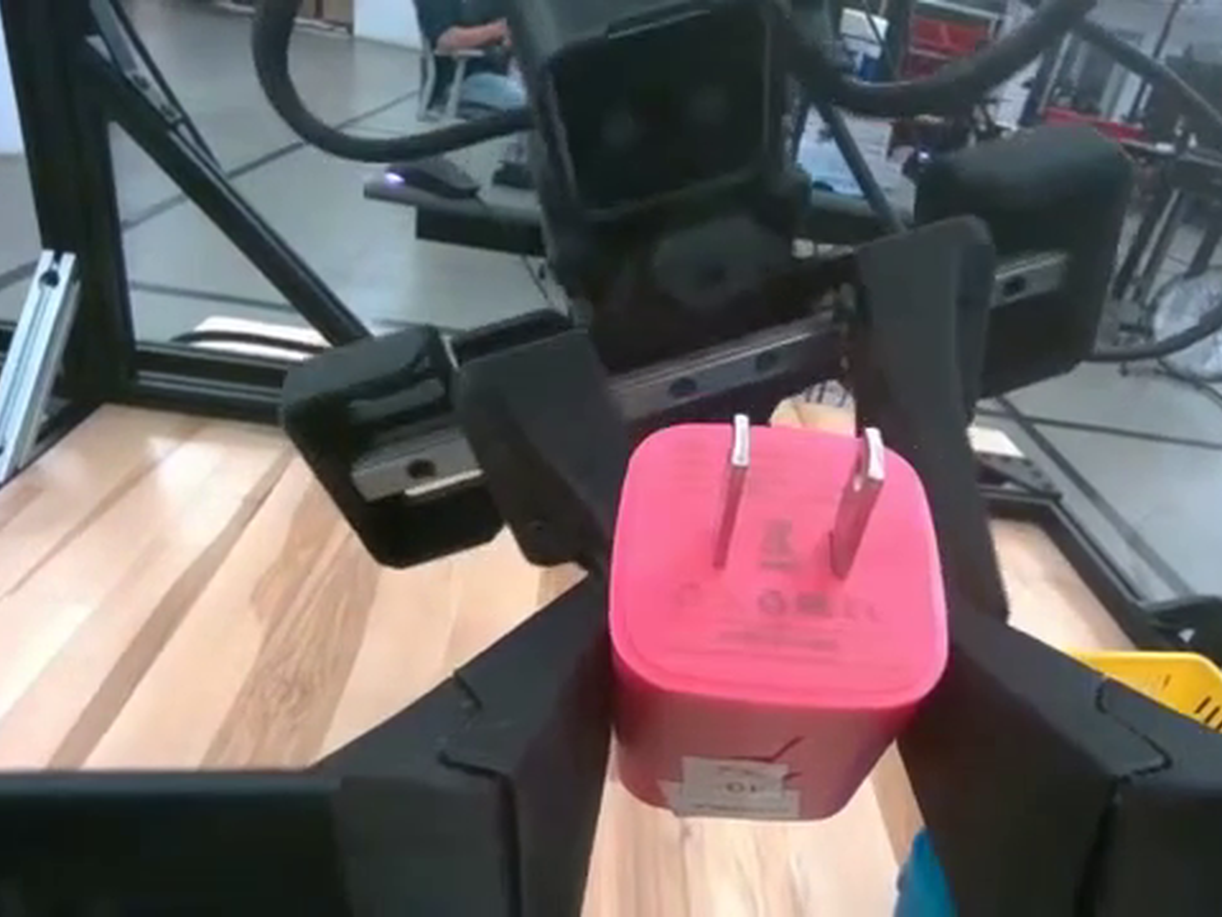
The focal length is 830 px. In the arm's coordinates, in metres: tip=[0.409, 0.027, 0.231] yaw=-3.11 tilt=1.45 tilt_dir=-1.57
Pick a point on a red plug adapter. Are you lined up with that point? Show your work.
Red plug adapter: pixel (775, 602)
Spot straight below the gripper: (752, 607)
Offset right in the picture ≈ -0.004 m
Offset up in the picture ≈ -0.020 m
Picture right, in the arm's axes = (cos(yaw), sin(yaw)) = (cos(-3.11), sin(-3.11)) = (-1.000, -0.032)
Picture up, in the arm's axes = (-sin(yaw), cos(yaw)) = (0.032, -1.000)
Move = offset right * picture right + offset up * picture up = -0.004 * (-1.000, -0.032) + (-0.020) * (0.032, -1.000) = (0.003, 0.020) m
New position = tip + move = (0.409, 0.027) + (0.003, 0.020) = (0.412, 0.047) m
Length of the move = sqrt(0.003^2 + 0.020^2) = 0.02022 m
Lined up (within 0.02 m)? 0.02022 >= 0.02, so no
